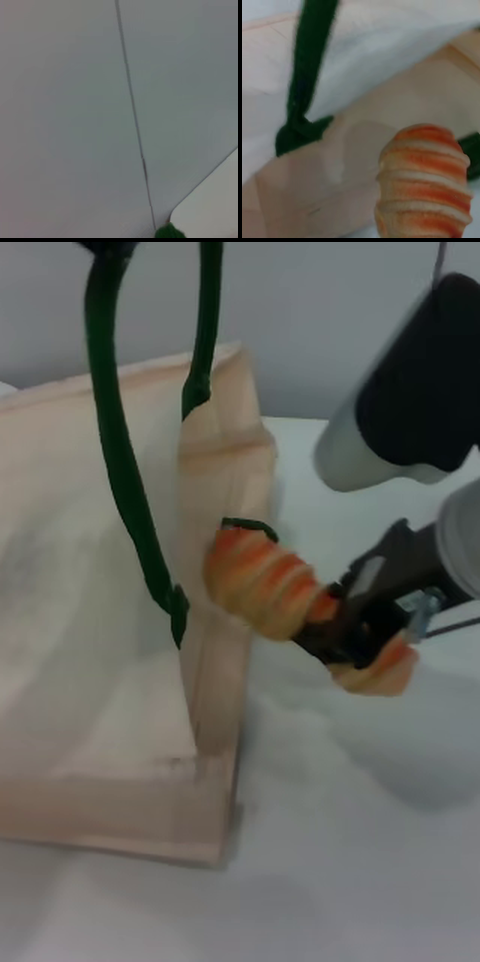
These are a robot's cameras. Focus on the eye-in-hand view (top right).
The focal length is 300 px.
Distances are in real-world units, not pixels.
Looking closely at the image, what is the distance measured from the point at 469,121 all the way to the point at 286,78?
20.6 cm

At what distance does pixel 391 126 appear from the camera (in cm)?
31.4

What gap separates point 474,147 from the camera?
295 millimetres

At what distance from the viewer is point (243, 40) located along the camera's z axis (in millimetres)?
365

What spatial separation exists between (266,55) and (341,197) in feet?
0.633

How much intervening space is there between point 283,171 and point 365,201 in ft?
0.264

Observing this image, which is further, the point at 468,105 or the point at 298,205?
the point at 468,105

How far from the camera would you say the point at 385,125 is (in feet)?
1.031

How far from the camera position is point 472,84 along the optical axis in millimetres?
353

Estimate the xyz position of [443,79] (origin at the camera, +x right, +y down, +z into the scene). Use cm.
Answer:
(9.5, -4.6, 35.3)

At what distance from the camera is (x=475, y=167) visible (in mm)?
285

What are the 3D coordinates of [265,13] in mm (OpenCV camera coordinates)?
(-124, -138, 391)

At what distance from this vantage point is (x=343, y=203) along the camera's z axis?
267mm

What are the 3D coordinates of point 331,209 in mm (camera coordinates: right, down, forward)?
(-26, 80, 263)

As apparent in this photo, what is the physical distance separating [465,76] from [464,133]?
7.9cm

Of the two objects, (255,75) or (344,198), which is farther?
(255,75)

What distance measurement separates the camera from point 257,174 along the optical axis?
27.5 centimetres

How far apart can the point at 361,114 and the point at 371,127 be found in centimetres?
1.9

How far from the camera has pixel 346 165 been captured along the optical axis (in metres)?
0.286

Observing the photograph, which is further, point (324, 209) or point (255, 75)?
point (255, 75)

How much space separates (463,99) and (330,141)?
0.516 feet
